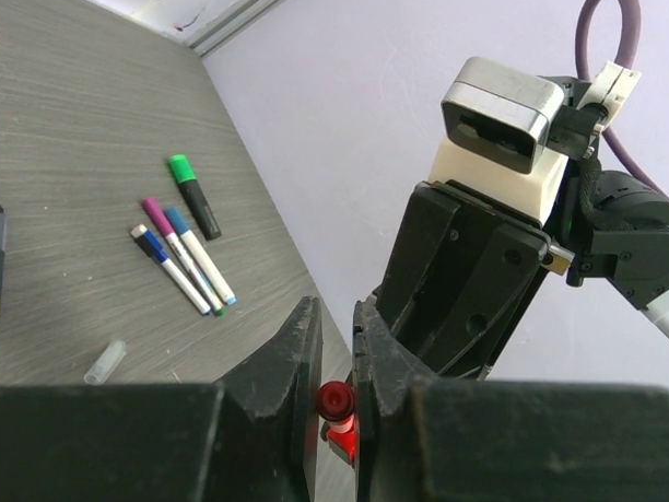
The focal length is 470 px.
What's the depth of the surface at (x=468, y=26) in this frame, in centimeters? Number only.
68.5
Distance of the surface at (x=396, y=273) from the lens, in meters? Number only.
0.219
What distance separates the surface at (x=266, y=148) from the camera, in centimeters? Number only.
78.9
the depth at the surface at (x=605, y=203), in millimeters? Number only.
280
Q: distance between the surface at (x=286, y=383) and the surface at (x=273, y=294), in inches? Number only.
21.9
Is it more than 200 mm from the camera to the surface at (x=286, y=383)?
No
